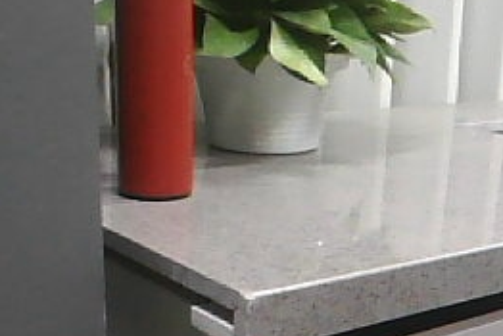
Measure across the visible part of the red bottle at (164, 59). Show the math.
Actual span ≈ 7.4 cm
Edge pixels: (116, 59), (194, 59)
Span in the image = 194 - 116 = 78 px
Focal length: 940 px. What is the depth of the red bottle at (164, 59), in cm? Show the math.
Depth = focal length × actual span / span in the image = 940 × 7.4 / 78 = 89.2 cm
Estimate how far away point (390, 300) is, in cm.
73.7
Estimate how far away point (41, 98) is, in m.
0.548
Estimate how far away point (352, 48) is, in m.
1.201
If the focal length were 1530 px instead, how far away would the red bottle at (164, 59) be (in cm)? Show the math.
Depth = focal length × actual span / span in the image = 1530 × 7.4 / 78 = 145.2 cm
